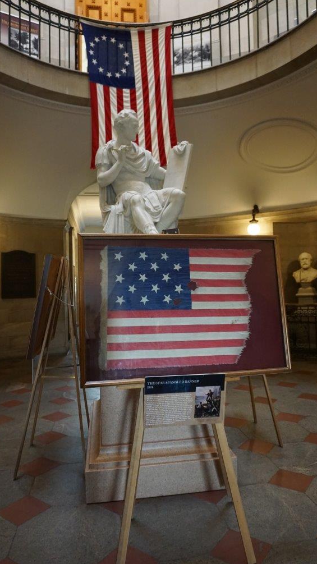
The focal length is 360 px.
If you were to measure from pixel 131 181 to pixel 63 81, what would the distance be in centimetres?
393

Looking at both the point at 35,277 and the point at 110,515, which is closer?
the point at 110,515

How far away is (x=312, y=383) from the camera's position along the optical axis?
15.0 ft

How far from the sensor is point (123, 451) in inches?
77.0

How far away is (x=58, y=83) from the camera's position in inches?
219

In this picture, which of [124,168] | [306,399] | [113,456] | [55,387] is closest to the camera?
[113,456]

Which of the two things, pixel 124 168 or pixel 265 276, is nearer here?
pixel 265 276

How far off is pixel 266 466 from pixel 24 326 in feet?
19.0

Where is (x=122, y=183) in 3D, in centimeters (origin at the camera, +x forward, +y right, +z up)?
(278, -28, 77)

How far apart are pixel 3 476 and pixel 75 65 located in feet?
24.3

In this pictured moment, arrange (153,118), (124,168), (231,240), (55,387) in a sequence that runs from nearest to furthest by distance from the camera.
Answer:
(231,240), (124,168), (55,387), (153,118)

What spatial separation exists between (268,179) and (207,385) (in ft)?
20.9

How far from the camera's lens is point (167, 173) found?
2.81 meters

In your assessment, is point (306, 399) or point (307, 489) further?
point (306, 399)

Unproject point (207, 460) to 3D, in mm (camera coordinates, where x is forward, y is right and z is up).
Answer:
(1969, 270, -987)

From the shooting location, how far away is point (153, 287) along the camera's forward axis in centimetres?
150

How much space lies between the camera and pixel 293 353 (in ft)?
21.8

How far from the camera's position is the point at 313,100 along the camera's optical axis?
537 cm

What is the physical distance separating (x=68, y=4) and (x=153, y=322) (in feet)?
31.6

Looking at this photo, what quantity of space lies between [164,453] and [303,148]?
597 centimetres

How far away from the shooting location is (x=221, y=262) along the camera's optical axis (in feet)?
5.17

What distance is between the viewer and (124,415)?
2005mm

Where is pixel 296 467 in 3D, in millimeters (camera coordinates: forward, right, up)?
(2280, 884, -1185)
